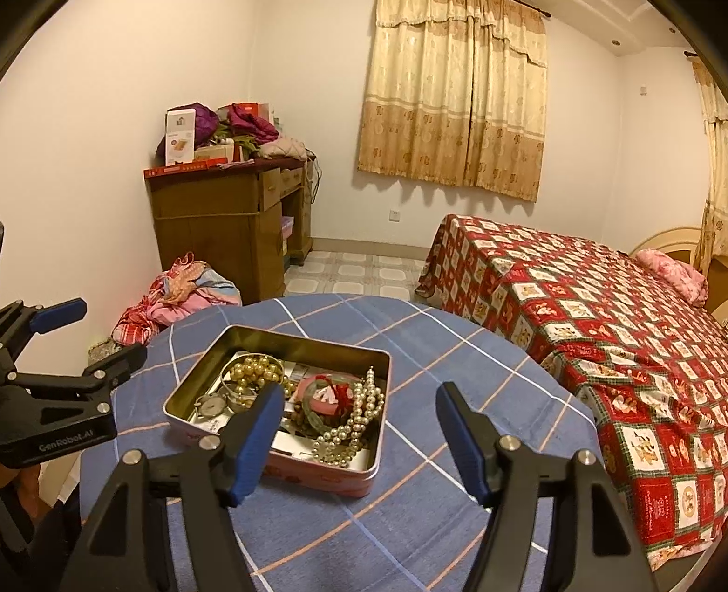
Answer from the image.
- Work out how far the spot at column 422, row 172 is from the camera's viewpoint. (Unit: centimetres)
- Estimated at 202.6 cm.
- Checking: how far is the spot at column 327, row 316 from my camera right now (centimetres)?
- Approximately 43.2 cm.
- For my depth test, please say which of the spot at column 361, row 534 and the spot at column 211, row 235 is the farther object.
- Looks like the spot at column 211, row 235.
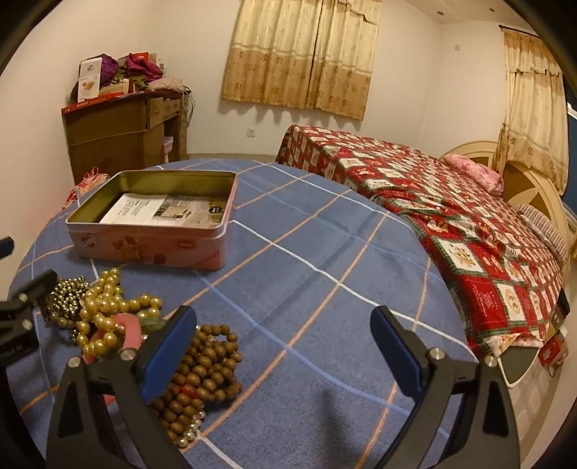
- Work out how far the spot at column 192, row 399 is from the camera's viewpoint. (Unit: centimetres)
- Estimated at 9.1 cm.
- Checking: how far is the spot at column 398, row 268 from my camera right now (centimetres)?
- Approximately 24.2 cm.
- For my depth test, please say which of the spot at column 191, row 356 and the spot at column 146, row 136 is the farther object.
- Looks like the spot at column 146, row 136.
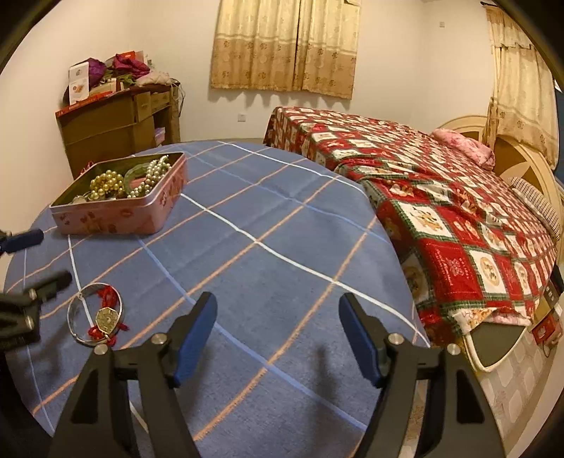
- Work out how far the spot at column 209, row 289 is from the camera's viewpoint. (Unit: centimetres)
- Estimated at 17.6 cm.
- Checking: how far is the spot at column 377, row 158 from my camera right now (centimetres)?
- Approximately 47.6 cm.
- For my depth test, please say which of the spot at column 162, row 315 and the spot at column 246, row 114 is the farther object.
- Looks like the spot at column 246, row 114.
